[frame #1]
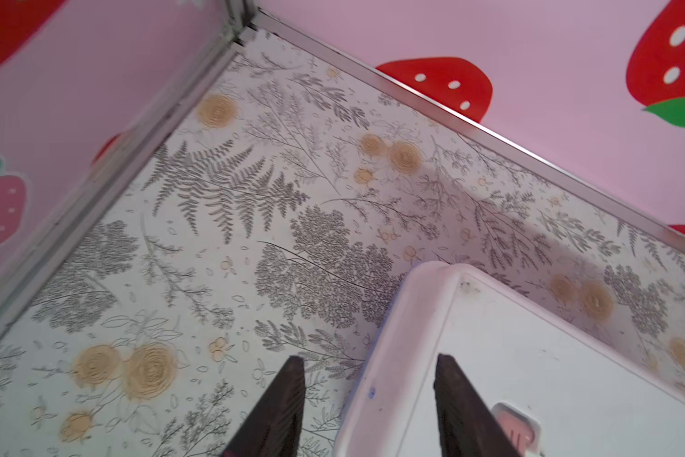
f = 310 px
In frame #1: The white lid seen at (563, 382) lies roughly 15.8 centimeters from the fingertips.
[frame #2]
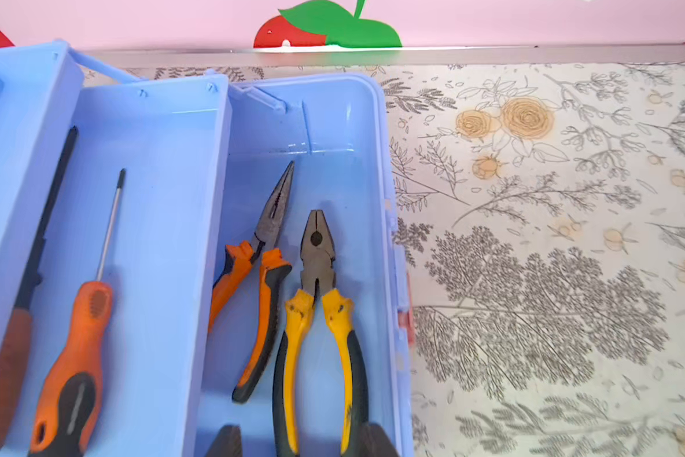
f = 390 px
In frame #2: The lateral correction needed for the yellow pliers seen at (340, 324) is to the right.
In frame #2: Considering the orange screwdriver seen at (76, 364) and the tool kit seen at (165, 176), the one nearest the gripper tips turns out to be the orange screwdriver.
